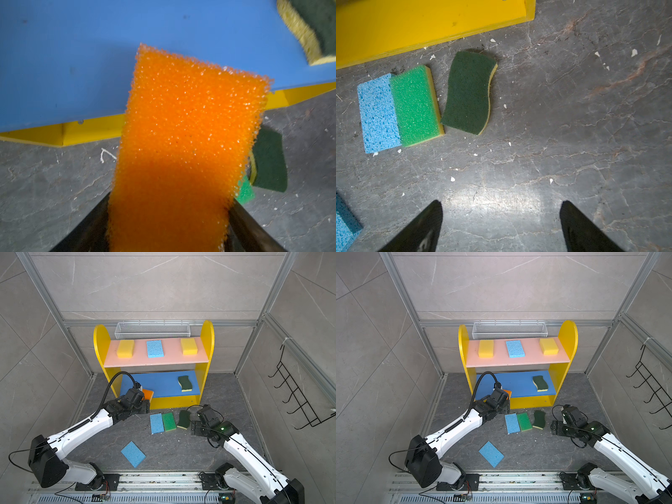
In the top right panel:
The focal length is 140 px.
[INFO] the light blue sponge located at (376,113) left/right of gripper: left
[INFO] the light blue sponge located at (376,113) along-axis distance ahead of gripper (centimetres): 17.4
